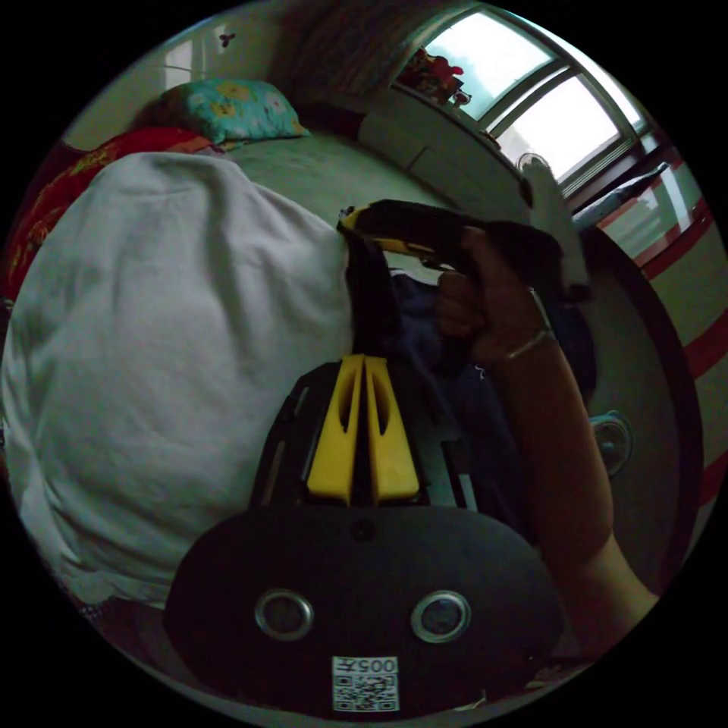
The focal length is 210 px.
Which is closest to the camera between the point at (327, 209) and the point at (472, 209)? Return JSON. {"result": "point at (327, 209)"}
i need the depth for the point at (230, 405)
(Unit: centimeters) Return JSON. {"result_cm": 14.3}
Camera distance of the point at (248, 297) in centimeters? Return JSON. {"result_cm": 15.7}
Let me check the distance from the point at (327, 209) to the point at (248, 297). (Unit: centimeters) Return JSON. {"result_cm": 53.2}
